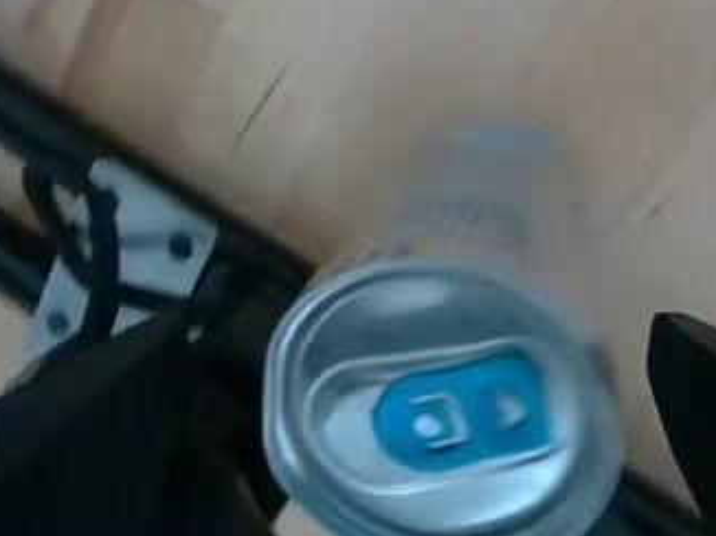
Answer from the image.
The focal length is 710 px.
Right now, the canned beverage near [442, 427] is 14 mm from the gripper tips.
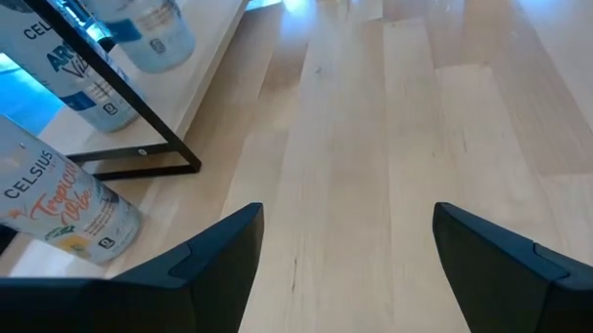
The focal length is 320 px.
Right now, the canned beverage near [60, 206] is 217 mm from the gripper tips.
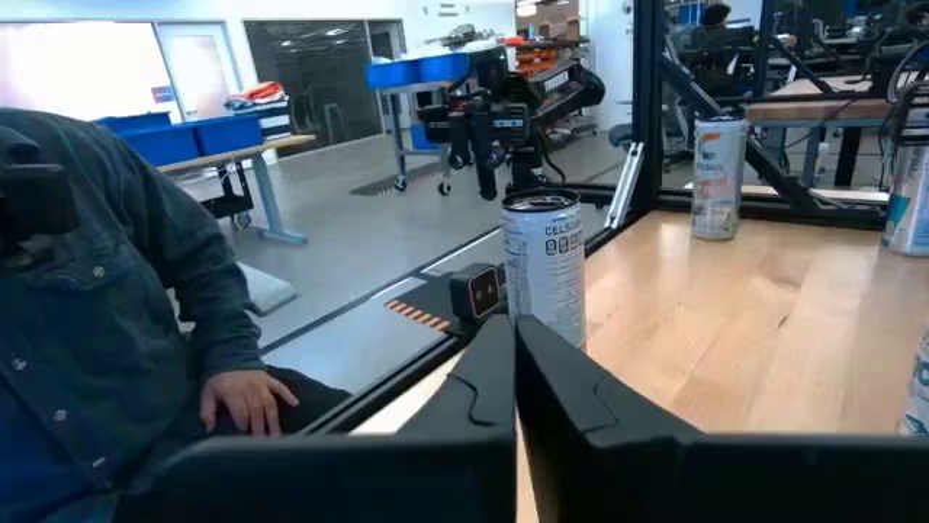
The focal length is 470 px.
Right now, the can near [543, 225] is 208 mm from the gripper tips.
